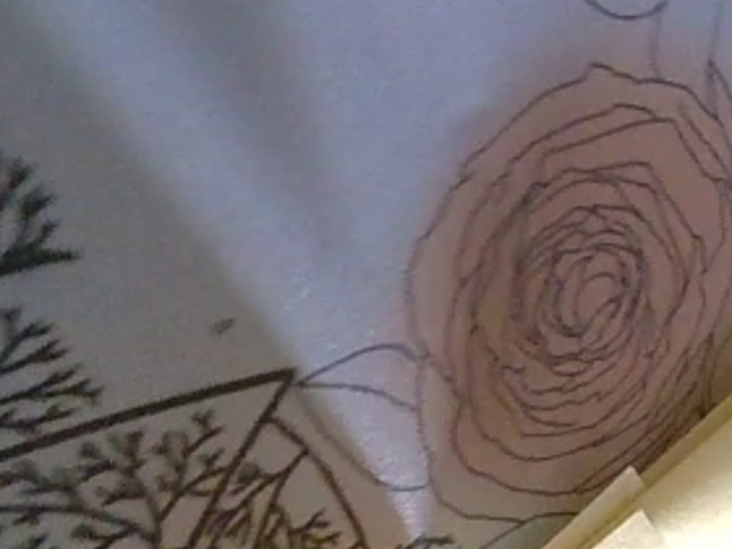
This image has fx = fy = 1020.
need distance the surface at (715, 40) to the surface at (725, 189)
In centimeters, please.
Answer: 1.4 cm
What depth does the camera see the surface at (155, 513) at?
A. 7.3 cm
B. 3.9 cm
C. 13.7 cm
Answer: A. 7.3 cm
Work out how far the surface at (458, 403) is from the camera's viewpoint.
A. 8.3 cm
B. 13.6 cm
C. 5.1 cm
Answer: A. 8.3 cm
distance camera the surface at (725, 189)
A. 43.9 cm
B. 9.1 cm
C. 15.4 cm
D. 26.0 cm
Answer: B. 9.1 cm
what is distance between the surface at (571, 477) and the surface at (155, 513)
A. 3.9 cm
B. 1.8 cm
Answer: A. 3.9 cm
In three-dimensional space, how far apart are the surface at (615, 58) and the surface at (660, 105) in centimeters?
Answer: 0.7 cm
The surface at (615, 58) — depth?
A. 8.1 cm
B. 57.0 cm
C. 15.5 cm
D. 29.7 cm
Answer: A. 8.1 cm
